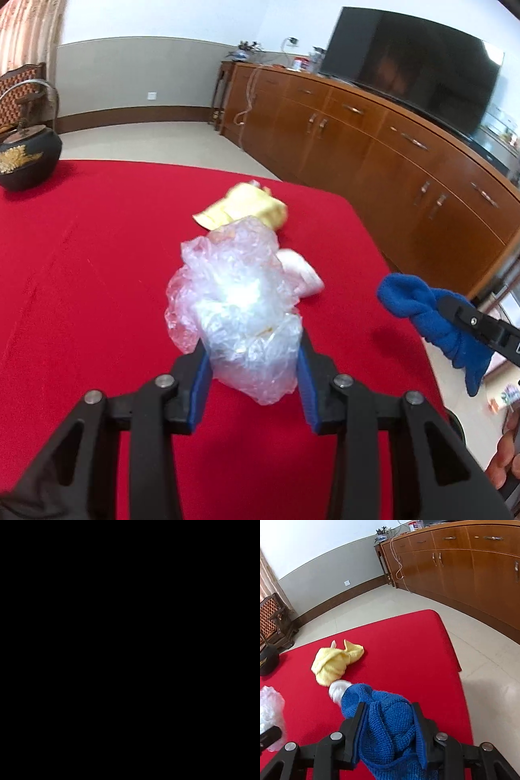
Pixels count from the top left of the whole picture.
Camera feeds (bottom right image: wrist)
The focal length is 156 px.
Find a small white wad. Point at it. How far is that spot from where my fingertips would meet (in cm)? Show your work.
Where the fingertips would meet: at (389, 709), depth ≈ 12.9 cm
Small white wad: at (338, 690), depth ≈ 24.1 cm
Forward = object depth − fingertip depth = 24.1 − 12.9 = 11.2 cm
Right of the fingertips ≈ -8.1 cm
Down from the fingertips ≈ 0.2 cm
Distance = √(forward² + right² + down²) = √(11.2² + (-8.1)² + 0.2²) = 13.8 cm
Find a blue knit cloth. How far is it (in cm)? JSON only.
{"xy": [394, 740], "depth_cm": 9.9}
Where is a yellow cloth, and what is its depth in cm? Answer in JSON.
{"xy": [335, 664], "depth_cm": 27.8}
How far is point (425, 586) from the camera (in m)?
1.45
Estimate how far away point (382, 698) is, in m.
0.12
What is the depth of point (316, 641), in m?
0.50
